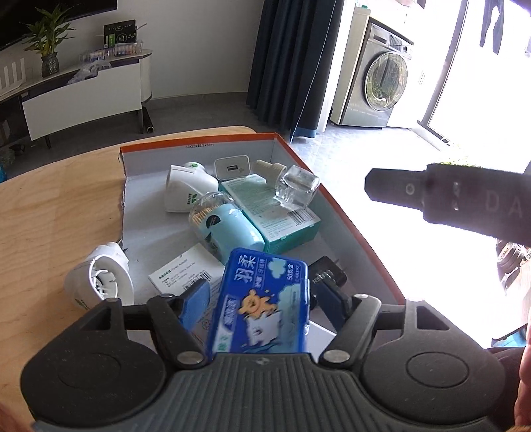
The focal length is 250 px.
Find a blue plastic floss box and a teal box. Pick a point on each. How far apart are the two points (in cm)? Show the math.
Blue plastic floss box: at (246, 308), depth: about 11.6 cm
Teal box: at (284, 230), depth: about 23.4 cm
Offset in the image plane: about 4.6 cm
Depth offset = 23.4 - 11.6 = 11.8 cm
Distance = sqrt(offset in the image plane^2 + depth offset^2) = sqrt(4.6^2 + 11.8^2) = 12.7 cm
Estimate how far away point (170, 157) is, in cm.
31.0
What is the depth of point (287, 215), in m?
0.25
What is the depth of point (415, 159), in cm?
156.0
